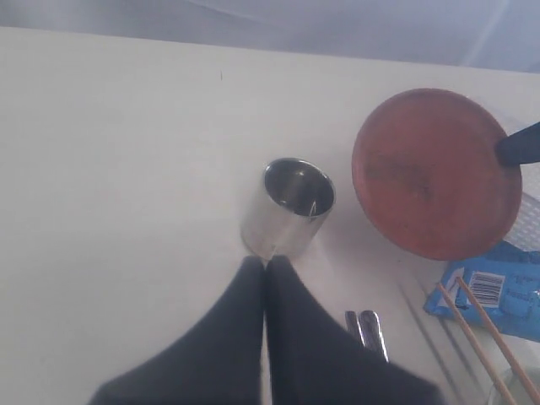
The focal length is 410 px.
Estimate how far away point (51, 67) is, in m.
0.522
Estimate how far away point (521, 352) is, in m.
0.407
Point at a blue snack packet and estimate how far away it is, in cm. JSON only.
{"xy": [501, 278], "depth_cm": 37.4}
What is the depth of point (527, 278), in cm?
36.5
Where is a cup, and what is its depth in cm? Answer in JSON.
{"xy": [293, 202], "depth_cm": 38.4}
